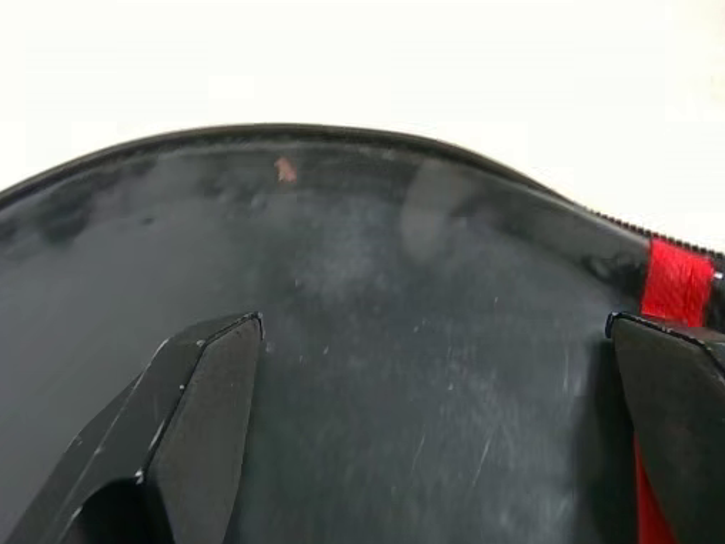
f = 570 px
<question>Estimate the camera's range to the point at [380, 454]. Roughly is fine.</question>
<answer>10 cm</answer>
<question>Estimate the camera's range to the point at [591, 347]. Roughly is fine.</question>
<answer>10 cm</answer>
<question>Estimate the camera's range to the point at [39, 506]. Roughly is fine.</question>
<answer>6 cm</answer>
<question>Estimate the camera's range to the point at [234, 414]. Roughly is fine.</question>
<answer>9 cm</answer>
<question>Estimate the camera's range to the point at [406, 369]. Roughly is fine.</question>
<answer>10 cm</answer>
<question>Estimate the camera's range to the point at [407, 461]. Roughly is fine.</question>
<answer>10 cm</answer>
